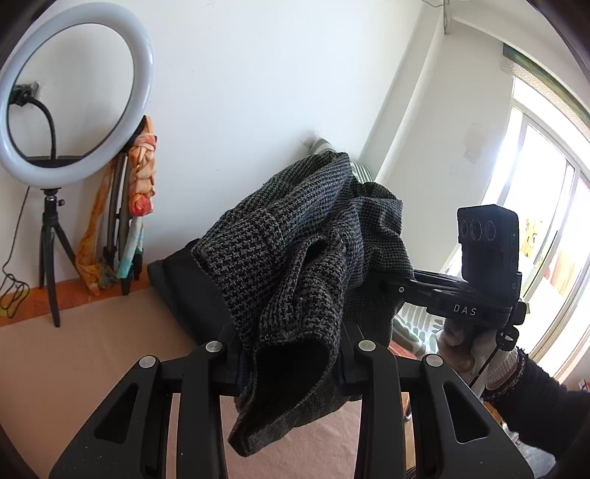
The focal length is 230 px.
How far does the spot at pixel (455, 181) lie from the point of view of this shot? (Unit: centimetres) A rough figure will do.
~110 centimetres.
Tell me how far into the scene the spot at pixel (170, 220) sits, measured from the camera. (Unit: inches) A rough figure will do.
~18 inches.
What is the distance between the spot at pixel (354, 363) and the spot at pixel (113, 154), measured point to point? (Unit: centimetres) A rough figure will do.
~34 centimetres.
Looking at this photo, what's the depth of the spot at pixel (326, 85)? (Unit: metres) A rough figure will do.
~0.58 metres.
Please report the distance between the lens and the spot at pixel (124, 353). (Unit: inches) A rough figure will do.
~10 inches.
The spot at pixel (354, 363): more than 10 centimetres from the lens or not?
Nope.
